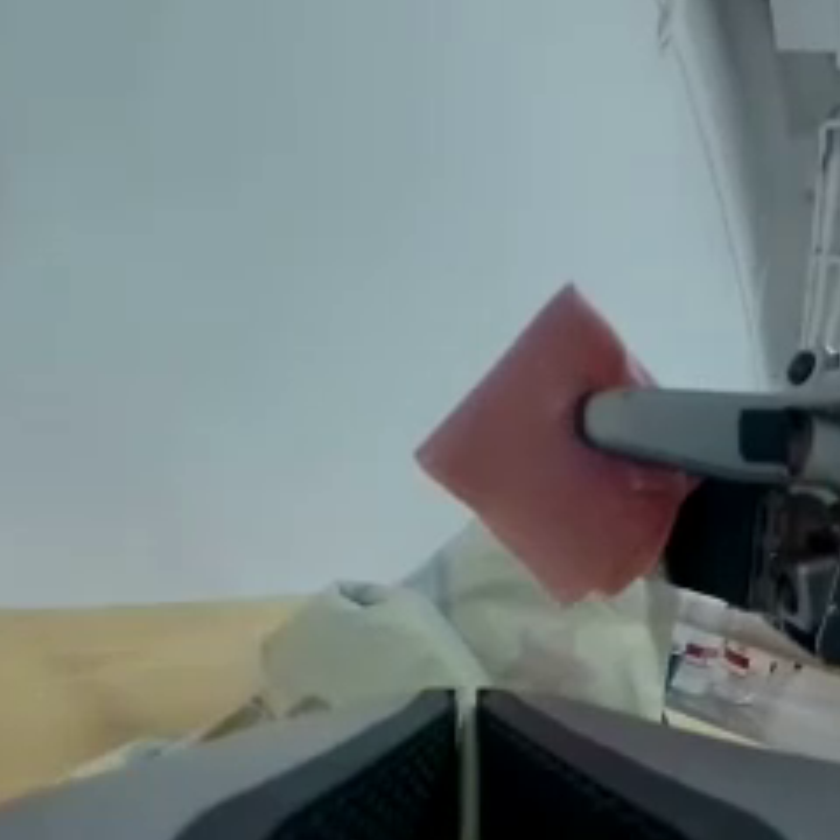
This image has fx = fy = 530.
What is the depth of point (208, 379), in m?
0.441
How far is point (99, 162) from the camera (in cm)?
32.1
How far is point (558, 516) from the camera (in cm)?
21.4
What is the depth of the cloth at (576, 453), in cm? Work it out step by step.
Actual size: about 10.1 cm
Edges: (490, 372), (666, 538)
Apparent size = sqrt((666 - 490)^2 + (538 - 372)^2) = 242 px
Depth = focal length * actual size / apparent size = 530 * 10.1 / 242 = 22.1 cm
